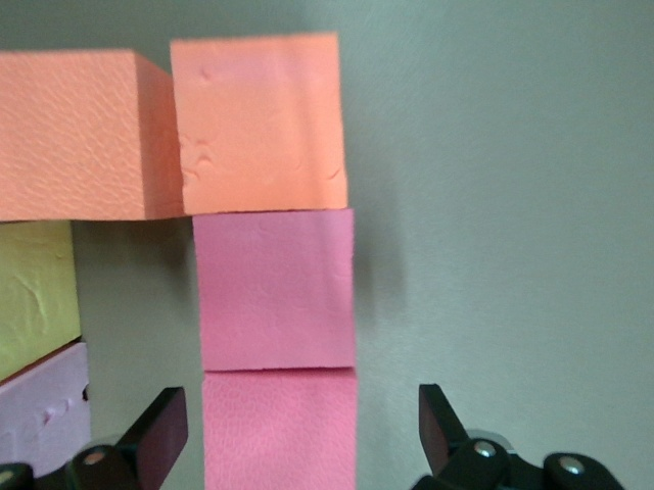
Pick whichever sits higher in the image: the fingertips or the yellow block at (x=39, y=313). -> the yellow block at (x=39, y=313)
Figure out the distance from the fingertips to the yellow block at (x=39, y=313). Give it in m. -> 0.127
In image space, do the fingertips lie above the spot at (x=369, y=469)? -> yes
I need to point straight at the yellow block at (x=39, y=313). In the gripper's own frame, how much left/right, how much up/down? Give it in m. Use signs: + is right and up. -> -0.123, 0.027
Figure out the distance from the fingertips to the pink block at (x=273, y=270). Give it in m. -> 0.056
